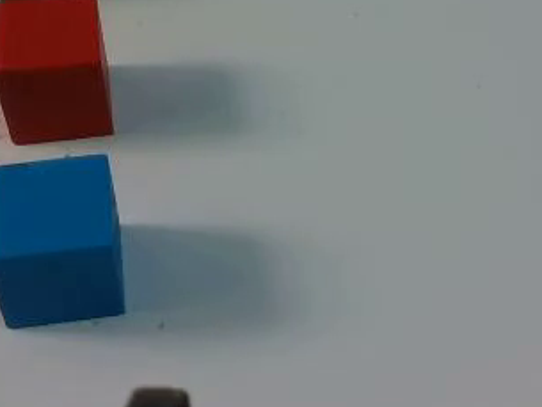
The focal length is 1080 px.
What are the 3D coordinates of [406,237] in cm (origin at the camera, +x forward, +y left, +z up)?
(47.4, -5.9, -1.5)

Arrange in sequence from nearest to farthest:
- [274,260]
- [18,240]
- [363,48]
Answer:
[18,240], [274,260], [363,48]

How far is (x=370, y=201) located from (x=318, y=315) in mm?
65

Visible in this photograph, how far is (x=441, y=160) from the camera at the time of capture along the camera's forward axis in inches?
19.75

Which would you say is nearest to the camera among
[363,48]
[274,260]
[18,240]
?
[18,240]

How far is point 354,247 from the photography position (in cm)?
47.1

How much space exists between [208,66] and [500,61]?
145mm

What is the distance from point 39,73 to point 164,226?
87 mm

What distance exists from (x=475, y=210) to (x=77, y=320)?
18.0 centimetres

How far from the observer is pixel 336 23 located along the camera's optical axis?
1.844 ft

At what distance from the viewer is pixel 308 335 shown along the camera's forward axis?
0.444m

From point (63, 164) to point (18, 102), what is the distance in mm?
66

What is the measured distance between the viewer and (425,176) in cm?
49.6

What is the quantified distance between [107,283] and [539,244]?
0.185 m

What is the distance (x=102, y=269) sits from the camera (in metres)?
0.422

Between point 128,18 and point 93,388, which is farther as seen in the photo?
point 128,18

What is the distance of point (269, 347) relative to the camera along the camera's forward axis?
0.440 metres

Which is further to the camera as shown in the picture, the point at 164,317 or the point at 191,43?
the point at 191,43

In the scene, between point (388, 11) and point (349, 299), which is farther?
point (388, 11)

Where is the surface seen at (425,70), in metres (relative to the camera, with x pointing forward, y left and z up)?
(0.539, -0.077, 0.066)

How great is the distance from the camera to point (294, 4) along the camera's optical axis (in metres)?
0.571

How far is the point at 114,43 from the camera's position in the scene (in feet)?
1.821

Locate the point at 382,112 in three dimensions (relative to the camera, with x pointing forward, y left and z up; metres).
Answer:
(0.521, -0.054, 0.044)
